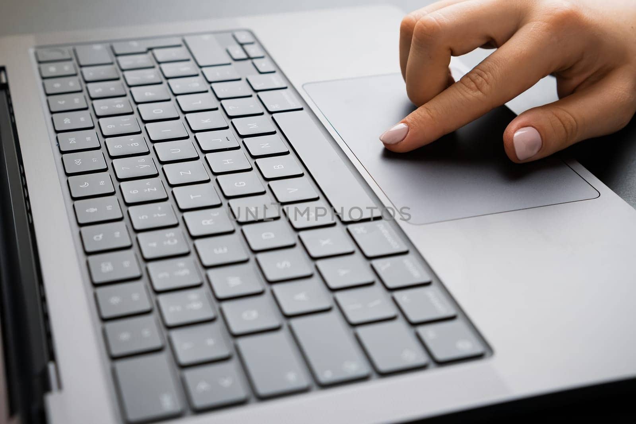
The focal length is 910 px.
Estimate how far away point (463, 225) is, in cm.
35.3
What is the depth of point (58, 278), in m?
0.318
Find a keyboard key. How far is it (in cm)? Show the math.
Location: (322, 173)
Edges: (285, 112), (366, 218)
Apparent size = sqrt((366 - 285)^2 + (218 - 112)^2) = 133 px
Actual size ≈ 5.6 cm
Distance from the camera = focal length * actual size / apparent size = 910 * 5.6 / 133 = 38.3 cm
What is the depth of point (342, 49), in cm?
48.2
